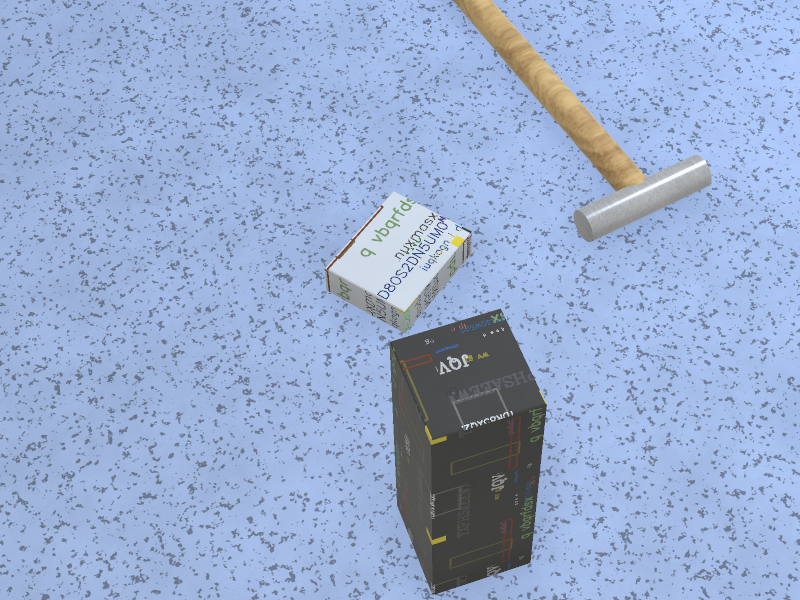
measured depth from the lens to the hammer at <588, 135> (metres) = 1.22
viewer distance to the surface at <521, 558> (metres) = 1.02
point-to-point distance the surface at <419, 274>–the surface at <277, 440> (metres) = 0.16
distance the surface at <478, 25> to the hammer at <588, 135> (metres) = 0.16
